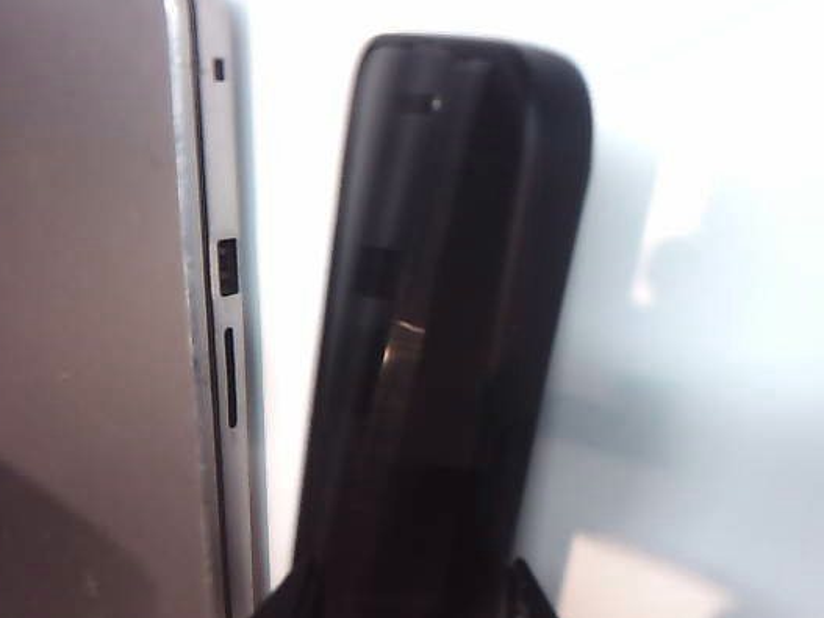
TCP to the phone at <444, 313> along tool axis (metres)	0.041
